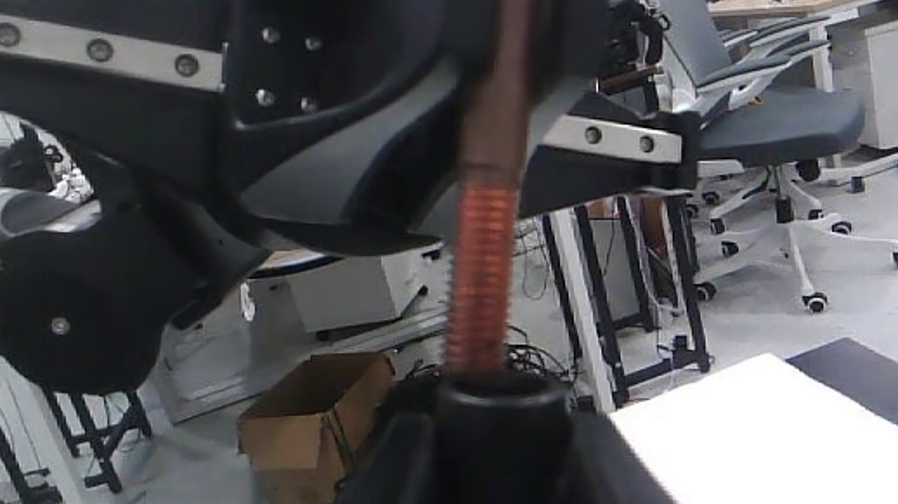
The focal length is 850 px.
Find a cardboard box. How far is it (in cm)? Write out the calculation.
Position in the image: (304, 433)
Edges: (270, 500), (339, 355)
Size in pixels = √((339 − 270)² + (500 − 355)²) = 161 px
True size ≈ 41.3 cm
Distance = focal length × true size ÷ size in pixels = 850 × 41.3 ÷ 161 = 218.0 cm
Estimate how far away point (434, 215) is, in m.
0.166
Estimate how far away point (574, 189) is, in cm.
20.8
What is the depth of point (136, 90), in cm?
16.3
